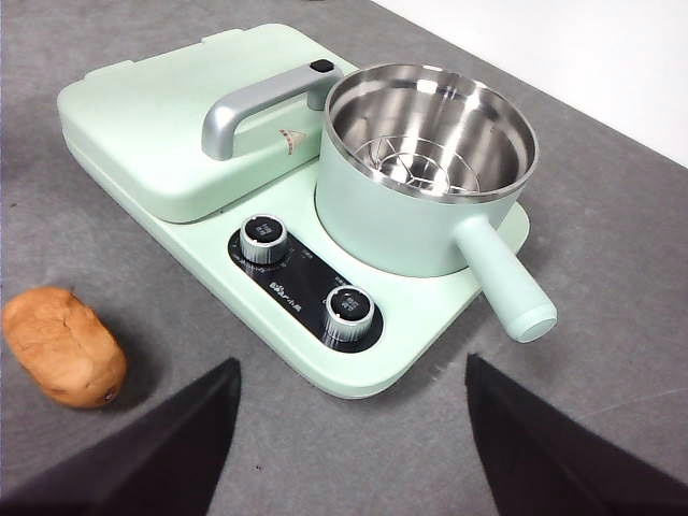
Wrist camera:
- Suppose a light puff of air blows the steel handle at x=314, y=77 slightly toward the camera's left. Do the steel handle and the potato end up closer together or further apart?
- closer together
- Camera's view: is leftward or rightward the way to push the potato so it ends up touching the steel handle?
- rightward
